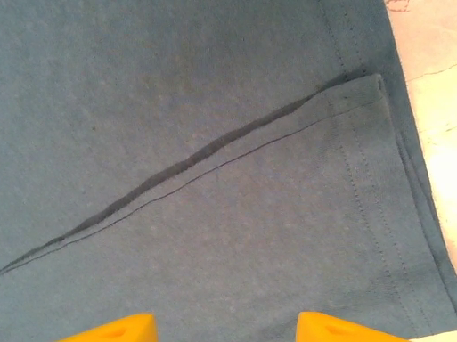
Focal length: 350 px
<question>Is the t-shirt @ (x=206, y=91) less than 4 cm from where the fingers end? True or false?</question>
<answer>False.</answer>
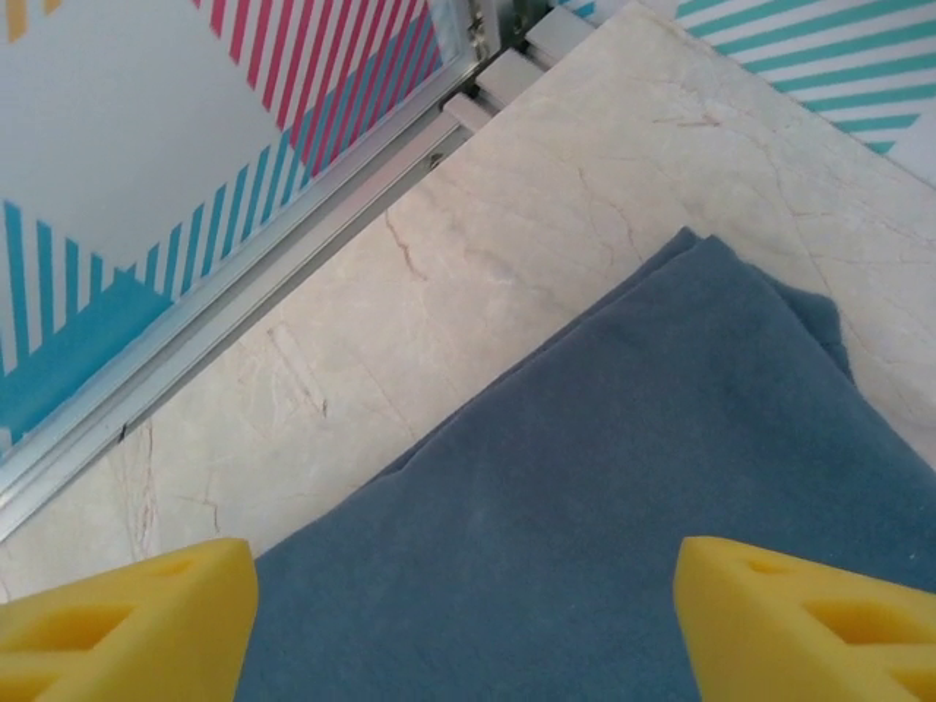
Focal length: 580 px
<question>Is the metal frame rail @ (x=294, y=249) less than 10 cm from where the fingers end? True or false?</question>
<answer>False.</answer>
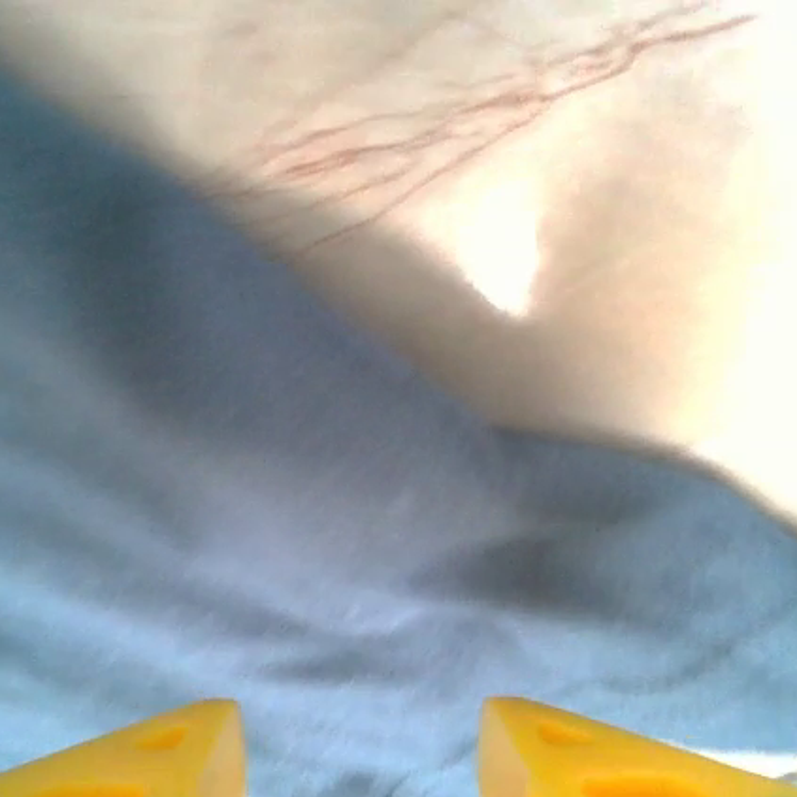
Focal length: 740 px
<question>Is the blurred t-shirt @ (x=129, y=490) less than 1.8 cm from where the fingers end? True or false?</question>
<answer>False.</answer>
